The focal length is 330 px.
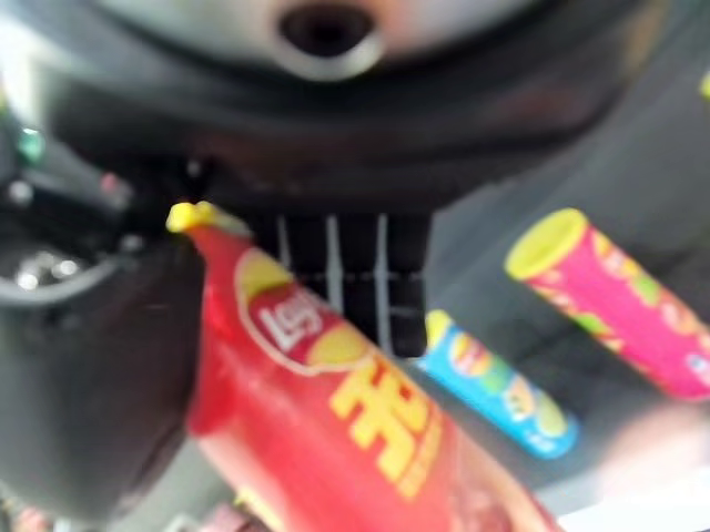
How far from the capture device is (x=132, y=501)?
6.8 centimetres

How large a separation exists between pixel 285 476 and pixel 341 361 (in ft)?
0.085

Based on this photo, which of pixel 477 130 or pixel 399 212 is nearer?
pixel 477 130

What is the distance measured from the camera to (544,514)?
86 mm

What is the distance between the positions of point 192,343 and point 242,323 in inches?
0.41

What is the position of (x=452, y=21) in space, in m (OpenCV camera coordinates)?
(0.012, -0.030, 0.040)

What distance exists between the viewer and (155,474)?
74mm

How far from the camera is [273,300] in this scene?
8.1cm

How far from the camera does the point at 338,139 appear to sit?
5.0 centimetres

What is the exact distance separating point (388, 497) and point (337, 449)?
0.014 m

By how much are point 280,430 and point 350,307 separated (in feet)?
0.179

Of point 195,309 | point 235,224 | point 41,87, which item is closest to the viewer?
point 41,87

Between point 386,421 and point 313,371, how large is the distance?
2.0cm

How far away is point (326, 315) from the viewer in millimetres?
88

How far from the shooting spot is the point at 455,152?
0.055 m

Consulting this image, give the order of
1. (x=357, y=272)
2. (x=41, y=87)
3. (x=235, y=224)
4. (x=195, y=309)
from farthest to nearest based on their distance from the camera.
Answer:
(x=357, y=272), (x=235, y=224), (x=195, y=309), (x=41, y=87)

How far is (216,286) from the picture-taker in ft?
0.247

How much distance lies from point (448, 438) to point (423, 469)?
0.012 metres

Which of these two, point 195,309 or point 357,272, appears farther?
point 357,272

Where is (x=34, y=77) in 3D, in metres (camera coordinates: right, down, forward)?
(-0.041, -0.026, 0.042)

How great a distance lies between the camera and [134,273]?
0.175ft

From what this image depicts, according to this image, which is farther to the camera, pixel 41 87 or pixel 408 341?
pixel 408 341

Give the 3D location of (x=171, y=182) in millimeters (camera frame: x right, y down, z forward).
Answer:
(-32, -16, 58)
